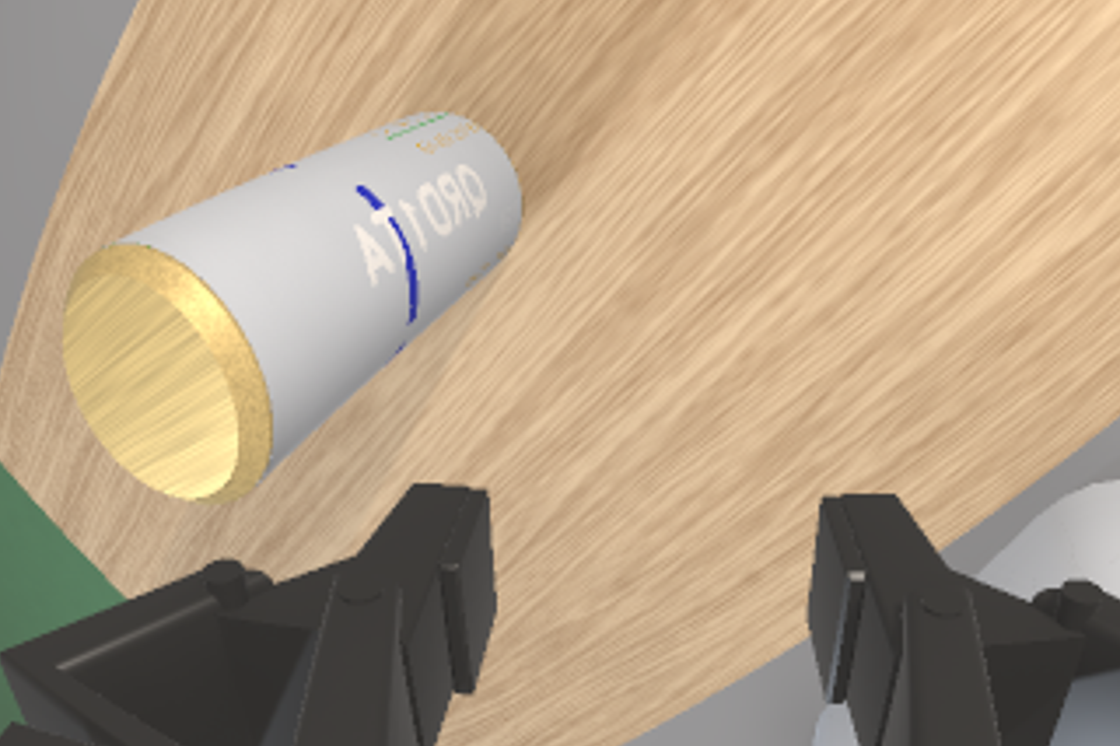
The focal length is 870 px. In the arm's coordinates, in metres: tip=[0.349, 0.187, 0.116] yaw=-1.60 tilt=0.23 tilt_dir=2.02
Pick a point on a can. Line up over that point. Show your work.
Can: at (281, 299)
Spot straight below the gripper: (768, 223)
Offset right in the image ≈ -0.074 m
Offset up in the image ≈ 0.015 m (measured in the arm's xy plane; from this camera angle, the point appears below the landing spot)
Image right, in the arm's axes = (cos(yaw), sin(yaw)) = (cos(-1.60), sin(-1.60)) = (-0.029, -1.000)
Image up, in the arm's axes = (-sin(yaw), cos(yaw)) = (1.000, -0.029)
Move = offset right · image right + offset up · image up = -0.074 · (-0.029, -1.000) + 0.015 · (1.000, -0.029) = (0.017, 0.074) m
Goal = tip + move = (0.349, 0.187) + (0.017, 0.074) = (0.366, 0.261) m
Distance to move = √(0.017² + 0.074²) = 0.076 m
Lined up to begin with (within 0.02 m)? 0.076 ≥ 0.02, so no
